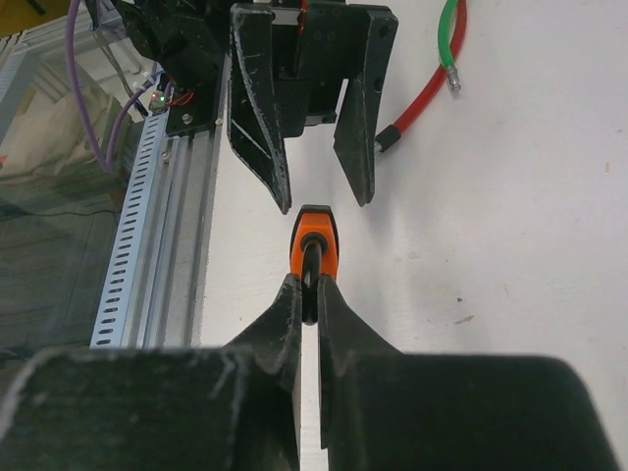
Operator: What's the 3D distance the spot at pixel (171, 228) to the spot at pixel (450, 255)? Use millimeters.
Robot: about 296 millimeters
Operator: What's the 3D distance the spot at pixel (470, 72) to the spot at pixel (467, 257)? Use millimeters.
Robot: about 219 millimeters
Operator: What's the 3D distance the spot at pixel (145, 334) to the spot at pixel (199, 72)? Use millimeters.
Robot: about 338 millimeters
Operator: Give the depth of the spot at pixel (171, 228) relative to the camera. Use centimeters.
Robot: about 42.7 centimeters
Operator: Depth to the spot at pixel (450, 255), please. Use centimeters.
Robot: about 32.3 centimeters
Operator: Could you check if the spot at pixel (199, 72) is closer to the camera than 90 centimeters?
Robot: yes
